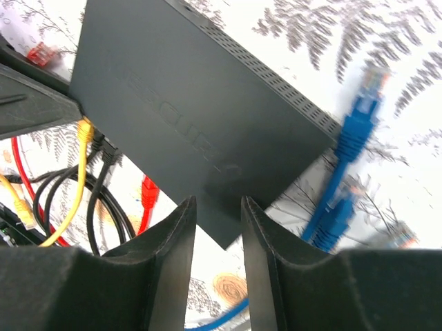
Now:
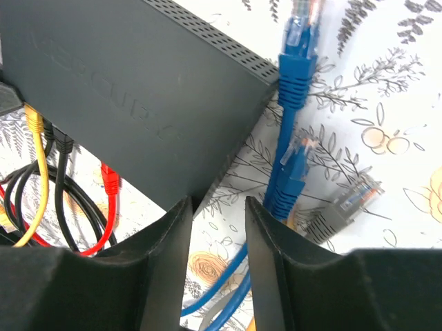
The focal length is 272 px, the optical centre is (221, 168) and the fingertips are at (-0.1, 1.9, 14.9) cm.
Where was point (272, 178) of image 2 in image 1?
[315, 217]
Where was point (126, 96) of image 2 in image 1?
[191, 128]
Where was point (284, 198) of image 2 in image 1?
[328, 238]
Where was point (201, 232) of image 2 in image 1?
[232, 255]
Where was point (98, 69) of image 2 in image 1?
[168, 100]
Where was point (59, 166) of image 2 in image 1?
[99, 176]
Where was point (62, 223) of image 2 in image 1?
[90, 231]
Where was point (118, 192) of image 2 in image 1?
[153, 206]
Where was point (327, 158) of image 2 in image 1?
[369, 206]
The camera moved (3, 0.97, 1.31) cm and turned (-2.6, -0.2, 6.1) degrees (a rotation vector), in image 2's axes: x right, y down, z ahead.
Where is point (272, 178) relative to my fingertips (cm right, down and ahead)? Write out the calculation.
Match in image 1: (315, 217)
Lens distortion: small
Without the rotation = (315, 217) rotated by (2.6, 0.2, -6.1) degrees = (319, 194)
Shift in x = 319 − 272 = 47 px
Pixels from centre = 319 − 221 = 98 px
Depth = (focal length × move right − pixels from centre × move ahead) / shift = (272 × 3 − 98 × 1.31) / 47 = (816 − 128.38) / 47 = 687.62 / 47 = 14.6 cm
Right of the camera = (x − centre x) × depth / focal length = (272 − 221) × 14.6 / 272 = 2.7 cm
Down from the camera = (y − centre y) × depth / focal length = (178 − 168) × 14.6 / 272 = 0.5 cm
From the fingertips = (right, down, depth) − fingertips = (2.7, 0.5, 14.6) − (-0.1, 1.9, 14.9) = (2.8, -1.4, -0.3) cm
Between the fingers? maybe
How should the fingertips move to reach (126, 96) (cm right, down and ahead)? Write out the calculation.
Match in image 1: (191, 128)
Lens distortion: small
Without the rotation = (191, 128) rotated by (2.6, 0.2, -6.1) degrees = (187, 119)
Shift in x = 187 − 126 = 61 px
Pixels from centre = 187 − 221 = -34 px
Depth = (focal length × move right − pixels from centre × move ahead) / shift = (272 × 3 − (-34) × 1.31) / 61 = (816 − (-44.54)) / 61 = 860.54 / 61 = 14.1 cm
Right of the camera = (x − centre x) × depth / focal length = (126 − 221) × 14.1 / 272 = -4.9 cm
Down from the camera = (y − centre y) × depth / focal length = (96 − 168) × 14.1 / 272 = -3.7 cm
From the fingertips = (right, down, depth) − fingertips = (-4.9, -3.7, 14.1) − (-0.1, 1.9, 14.9) = (-4.8, -5.6, -0.8) cm
Between the fingers? no
